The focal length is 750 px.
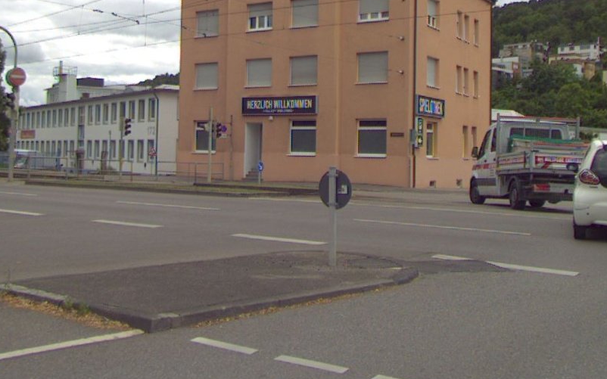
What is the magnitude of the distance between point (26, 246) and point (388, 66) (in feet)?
104

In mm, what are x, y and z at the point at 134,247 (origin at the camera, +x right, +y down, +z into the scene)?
(-2084, 693, 9098)

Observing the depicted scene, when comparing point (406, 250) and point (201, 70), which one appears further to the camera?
point (201, 70)

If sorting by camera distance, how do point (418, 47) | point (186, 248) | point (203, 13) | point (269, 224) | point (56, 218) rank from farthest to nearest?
point (203, 13) → point (418, 47) → point (56, 218) → point (269, 224) → point (186, 248)

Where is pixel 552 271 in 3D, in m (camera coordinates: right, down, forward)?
(2.57, 0.80, 8.17)

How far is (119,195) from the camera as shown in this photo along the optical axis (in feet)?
55.9

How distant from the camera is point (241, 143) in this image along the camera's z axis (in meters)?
43.7

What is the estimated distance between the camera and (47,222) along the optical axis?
37.7 ft

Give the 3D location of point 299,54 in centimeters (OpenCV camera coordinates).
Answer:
(-27, -733, 4179)

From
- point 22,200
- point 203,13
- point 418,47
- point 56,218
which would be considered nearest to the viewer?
point 56,218

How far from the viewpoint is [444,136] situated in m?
44.2

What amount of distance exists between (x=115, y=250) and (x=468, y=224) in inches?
230

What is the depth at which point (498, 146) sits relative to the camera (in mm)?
20156

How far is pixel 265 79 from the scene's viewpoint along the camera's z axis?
42727 millimetres

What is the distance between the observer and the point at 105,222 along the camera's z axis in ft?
38.0

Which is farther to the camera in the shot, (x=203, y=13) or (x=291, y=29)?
(x=203, y=13)

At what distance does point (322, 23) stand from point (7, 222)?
31.1m

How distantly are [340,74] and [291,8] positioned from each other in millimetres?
4878

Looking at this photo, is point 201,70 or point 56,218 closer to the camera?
point 56,218

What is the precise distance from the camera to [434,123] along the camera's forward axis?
42872mm

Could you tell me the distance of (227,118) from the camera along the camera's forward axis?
43.9 m

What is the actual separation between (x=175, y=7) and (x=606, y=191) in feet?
127

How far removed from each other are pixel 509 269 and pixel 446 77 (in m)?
37.2
